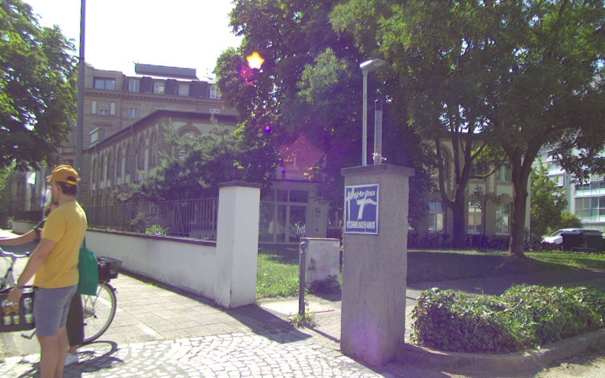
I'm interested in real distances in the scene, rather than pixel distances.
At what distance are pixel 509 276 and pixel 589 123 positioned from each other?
409 cm

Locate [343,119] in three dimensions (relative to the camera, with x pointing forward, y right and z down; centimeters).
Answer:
(1381, 125, -204)

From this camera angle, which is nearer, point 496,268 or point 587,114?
point 587,114

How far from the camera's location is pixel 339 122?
16028 mm

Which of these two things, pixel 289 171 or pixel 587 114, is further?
pixel 289 171

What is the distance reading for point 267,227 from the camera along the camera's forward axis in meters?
28.1

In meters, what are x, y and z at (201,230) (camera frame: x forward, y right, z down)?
(8.26, -1.91, 0.75)

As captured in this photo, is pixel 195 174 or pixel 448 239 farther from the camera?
pixel 448 239

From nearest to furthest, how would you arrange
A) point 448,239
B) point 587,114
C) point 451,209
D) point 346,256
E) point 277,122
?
1. point 346,256
2. point 587,114
3. point 277,122
4. point 448,239
5. point 451,209

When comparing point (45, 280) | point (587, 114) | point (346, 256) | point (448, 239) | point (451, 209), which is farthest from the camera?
point (451, 209)

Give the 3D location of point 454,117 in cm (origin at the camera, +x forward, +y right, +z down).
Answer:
(991, 336, -152)

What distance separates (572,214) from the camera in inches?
2010

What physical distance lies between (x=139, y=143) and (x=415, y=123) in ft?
81.6

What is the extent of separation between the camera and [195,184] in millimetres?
20737

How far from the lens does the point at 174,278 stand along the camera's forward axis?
8786mm

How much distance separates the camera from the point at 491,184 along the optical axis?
30854 mm

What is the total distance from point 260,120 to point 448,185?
1577 centimetres

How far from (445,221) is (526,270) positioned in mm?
17866

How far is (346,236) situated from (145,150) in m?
27.4

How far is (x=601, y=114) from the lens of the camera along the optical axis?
9.13m

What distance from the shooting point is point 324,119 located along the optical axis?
45.7 ft

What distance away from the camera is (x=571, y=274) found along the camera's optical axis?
12512mm

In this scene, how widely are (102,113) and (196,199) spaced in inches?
1973
